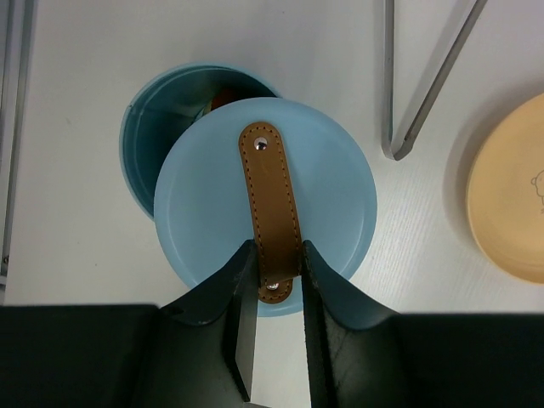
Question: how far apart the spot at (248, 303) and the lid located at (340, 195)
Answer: Measured point to point, the spot at (248, 303) and the lid located at (340, 195) are 0.065 m apart.

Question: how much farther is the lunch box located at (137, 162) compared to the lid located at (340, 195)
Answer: How much farther the lunch box located at (137, 162) is than the lid located at (340, 195) from the camera: 0.052 m.

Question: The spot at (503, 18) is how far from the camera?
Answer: The spot at (503, 18) is at a depth of 0.310 m.

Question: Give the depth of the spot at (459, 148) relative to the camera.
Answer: Seen from the camera, the spot at (459, 148) lies at a depth of 0.336 m.

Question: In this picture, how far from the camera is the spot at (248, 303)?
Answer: The distance from the camera to the spot at (248, 303) is 0.111 m.

